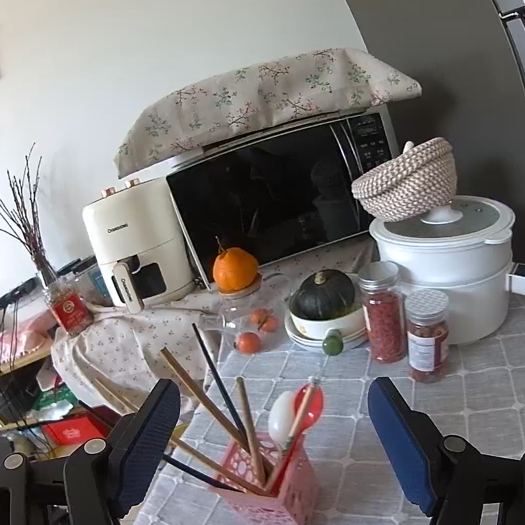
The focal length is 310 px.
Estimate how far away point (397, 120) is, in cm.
72.9
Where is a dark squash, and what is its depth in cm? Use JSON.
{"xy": [325, 295], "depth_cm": 49.5}
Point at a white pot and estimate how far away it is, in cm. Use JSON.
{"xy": [454, 249], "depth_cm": 33.2}
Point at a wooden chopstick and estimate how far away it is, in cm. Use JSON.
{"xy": [254, 453], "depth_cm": 28.0}
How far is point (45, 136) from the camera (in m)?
0.69
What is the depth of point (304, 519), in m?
0.25
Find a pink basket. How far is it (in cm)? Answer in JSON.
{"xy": [288, 512], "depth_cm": 22.7}
